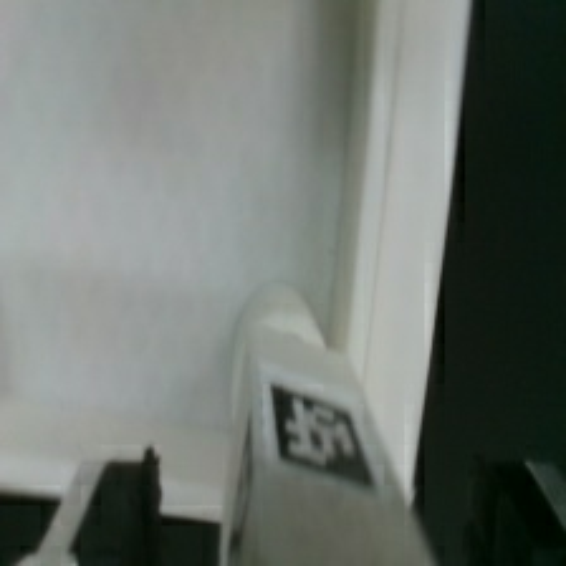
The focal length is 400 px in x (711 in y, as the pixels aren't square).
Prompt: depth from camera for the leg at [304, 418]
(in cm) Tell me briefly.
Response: The leg at [304, 418] sits about 8.7 centimeters away.

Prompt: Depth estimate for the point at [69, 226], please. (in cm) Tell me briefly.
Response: 13.8 centimeters or so.

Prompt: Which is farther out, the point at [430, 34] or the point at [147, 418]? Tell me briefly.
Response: Looks like the point at [147, 418].

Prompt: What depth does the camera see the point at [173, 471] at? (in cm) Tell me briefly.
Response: It's roughly 12.8 centimeters from the lens.

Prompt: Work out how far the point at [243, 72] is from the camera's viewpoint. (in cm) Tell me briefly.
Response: Looks like 13.9 centimeters.

